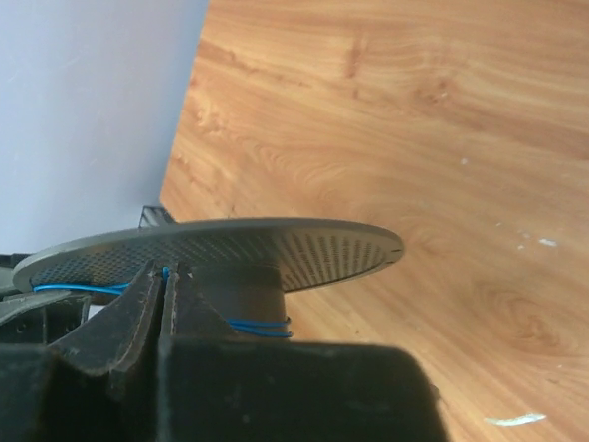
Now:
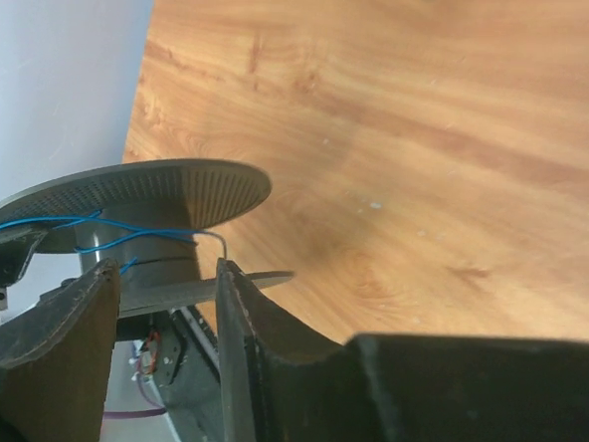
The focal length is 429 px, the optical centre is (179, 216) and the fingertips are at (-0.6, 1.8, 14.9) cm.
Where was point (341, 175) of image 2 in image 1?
[490, 202]
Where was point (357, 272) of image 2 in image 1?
[516, 320]
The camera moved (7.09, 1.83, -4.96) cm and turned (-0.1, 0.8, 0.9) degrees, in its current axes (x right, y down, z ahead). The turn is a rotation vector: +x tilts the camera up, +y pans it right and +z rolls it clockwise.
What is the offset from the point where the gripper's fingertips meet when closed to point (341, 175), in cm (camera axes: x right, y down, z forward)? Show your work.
In image 1: (490, 202)
Lens distortion: small
Corrected for the turn = (490, 202) rotated by (0.1, -0.8, -0.9) degrees = (481, 197)
Parallax in x = 481 - 341 = 140 px
Pixels from centre = 481 - 179 = 302 px
Depth = (focal length · move right - pixels from centre · move ahead) / parallax = (429 · 7.09 - 302 · (-4.96)) / 140 = (3041.61 - (-1497.92)) / 140 = 4539.53 / 140 = 32.4 cm
Right of the camera = (x - centre x) · depth / focal length = (341 - 179) · 32.4 / 429 = 12.2 cm
Down from the camera = (y - centre y) · depth / focal length = (175 - 216) · 32.4 / 429 = -3.1 cm
Offset = (right, down, depth) - fingertips = (12.2, -3.1, 32.4) - (-0.6, 1.8, 14.9) = (12.8, -4.9, 17.5) cm
Would the fingertips close on that exact spot? no
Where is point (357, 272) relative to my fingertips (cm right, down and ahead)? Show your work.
In image 1: (516, 320)
Lens distortion: small
Corrected for the turn = (516, 320) rotated by (0.1, -0.8, -0.9) degrees = (508, 313)
Parallax in x = 508 - 357 = 151 px
Pixels from centre = 508 - 179 = 329 px
Depth = (focal length · move right - pixels from centre · move ahead) / parallax = (429 · 7.09 - 329 · (-4.96)) / 151 = (3041.61 - (-1631.84)) / 151 = 4673.45 / 151 = 30.9 cm
Right of the camera = (x - centre x) · depth / focal length = (357 - 179) · 30.9 / 429 = 12.8 cm
Down from the camera = (y - centre y) · depth / focal length = (272 - 216) · 30.9 / 429 = 4.0 cm
Offset = (right, down, depth) - fingertips = (12.8, 4.0, 30.9) - (-0.6, 1.8, 14.9) = (13.4, 2.2, 16.0) cm
Would the fingertips close on that exact spot? no
